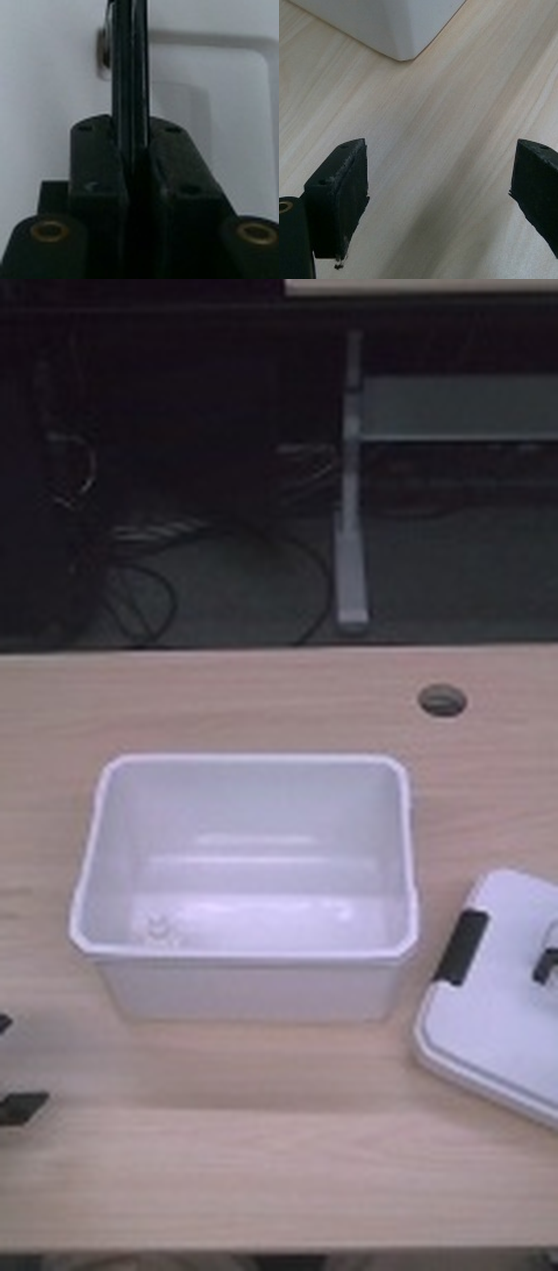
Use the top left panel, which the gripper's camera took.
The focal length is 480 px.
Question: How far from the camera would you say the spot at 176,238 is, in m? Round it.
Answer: Depth: 0.08 m.

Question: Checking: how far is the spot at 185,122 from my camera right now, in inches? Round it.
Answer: Approximately 5 in.

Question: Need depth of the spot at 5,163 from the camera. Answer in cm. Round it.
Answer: It's roughly 11 cm from the lens.

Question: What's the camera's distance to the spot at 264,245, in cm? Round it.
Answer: Somewhere near 7 cm.

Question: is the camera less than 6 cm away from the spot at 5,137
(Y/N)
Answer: N

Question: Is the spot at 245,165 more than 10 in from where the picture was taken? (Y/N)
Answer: N

